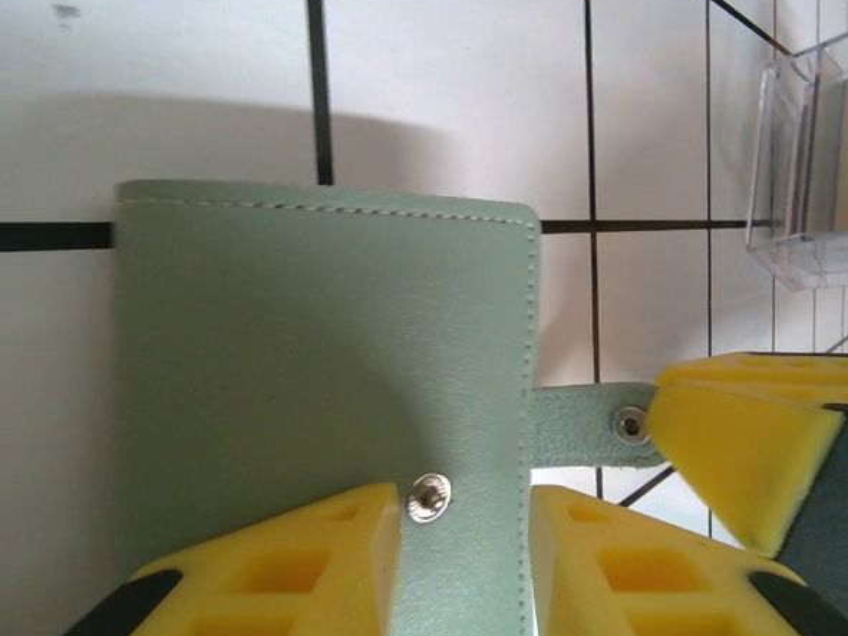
how much do we translate the arm in the plane perpendicular to the gripper's axis to target the tray at 840,142
[A] 7.4 in to the right, then 0.8 in up [B] 7.4 in to the left, then 0.8 in up
-> A
How far off are the gripper fingertips from the metal snap stud at 428,496?
-> 0.3 in
Distance from the jaw tips to the tray at 840,142 along the approach axis?
[A] 38.3 in [B] 18.2 in [C] 8.6 in
-> C
